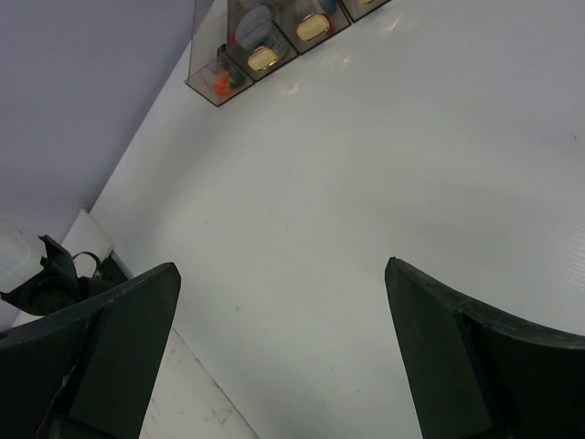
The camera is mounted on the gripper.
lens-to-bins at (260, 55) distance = 0.465 meters.
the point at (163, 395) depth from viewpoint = 0.420 meters.
